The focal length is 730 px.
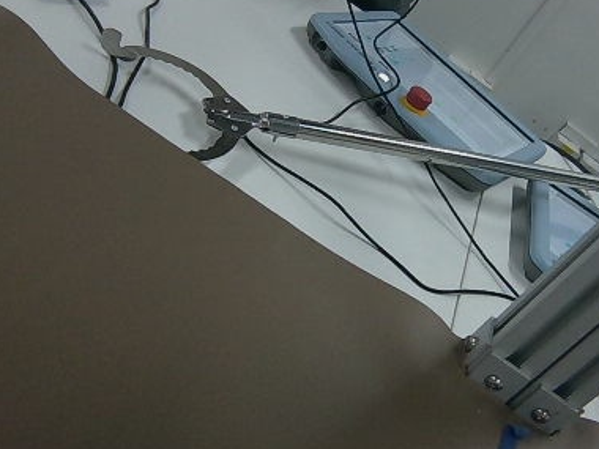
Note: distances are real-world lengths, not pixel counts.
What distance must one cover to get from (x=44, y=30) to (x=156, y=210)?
1.083 feet

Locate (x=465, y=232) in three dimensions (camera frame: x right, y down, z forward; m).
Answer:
(0.173, 0.008, 0.752)

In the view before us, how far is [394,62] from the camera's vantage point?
0.894 metres

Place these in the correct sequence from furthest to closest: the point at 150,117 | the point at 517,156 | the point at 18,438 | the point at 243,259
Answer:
the point at 517,156, the point at 150,117, the point at 243,259, the point at 18,438

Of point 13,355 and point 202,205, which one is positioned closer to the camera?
point 13,355

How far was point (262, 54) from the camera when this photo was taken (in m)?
0.803

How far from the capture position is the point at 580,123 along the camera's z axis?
2.230 metres

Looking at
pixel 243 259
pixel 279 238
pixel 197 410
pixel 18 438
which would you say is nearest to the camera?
pixel 18 438

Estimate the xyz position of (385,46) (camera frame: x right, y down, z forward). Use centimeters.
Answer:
(10.9, -22.6, 91.7)

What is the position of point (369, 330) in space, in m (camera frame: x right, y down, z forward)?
(0.038, 0.057, 0.395)

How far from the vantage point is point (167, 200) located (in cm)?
38.9

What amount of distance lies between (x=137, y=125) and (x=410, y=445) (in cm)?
22.8

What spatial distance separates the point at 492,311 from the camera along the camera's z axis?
0.673 m

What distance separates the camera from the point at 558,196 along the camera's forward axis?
867 millimetres

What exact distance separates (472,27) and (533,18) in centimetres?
18.6

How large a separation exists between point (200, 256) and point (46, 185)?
0.079 meters

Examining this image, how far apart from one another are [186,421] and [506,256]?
53.0 centimetres

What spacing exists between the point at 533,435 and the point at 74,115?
30.3cm

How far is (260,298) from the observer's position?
14.65 inches

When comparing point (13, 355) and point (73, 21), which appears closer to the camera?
point (13, 355)

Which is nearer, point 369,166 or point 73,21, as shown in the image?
point 73,21

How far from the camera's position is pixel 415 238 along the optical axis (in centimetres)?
69.6

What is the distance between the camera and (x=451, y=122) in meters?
0.854
